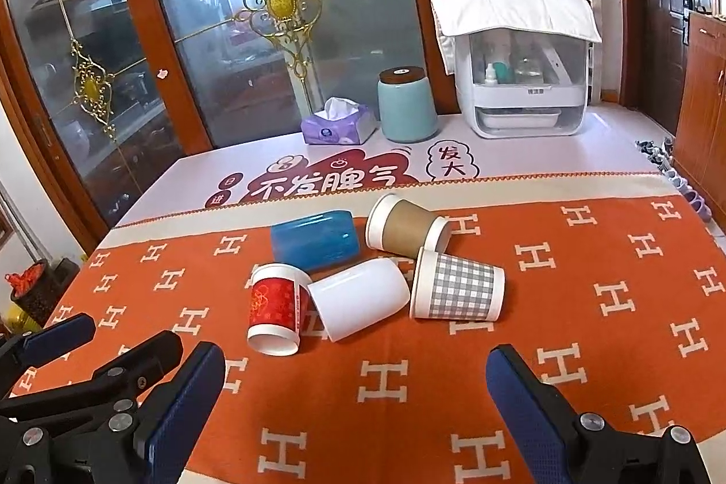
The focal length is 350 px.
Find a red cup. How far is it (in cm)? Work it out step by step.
Position in the image: (281, 297)
Opposite edges: (272, 355), (283, 264)
Span in pixels = sqrt((283 - 272)^2 + (355 - 264)^2) = 92 px
True span ≈ 9.8 cm
Depth = focal length * true span / span in pixels = 350 * 9.8 / 92 = 37.3 cm
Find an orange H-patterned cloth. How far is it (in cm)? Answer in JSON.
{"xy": [363, 463], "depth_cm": 26.3}
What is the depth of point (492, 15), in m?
0.451
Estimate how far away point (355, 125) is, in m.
0.679
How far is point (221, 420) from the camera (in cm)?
31.4
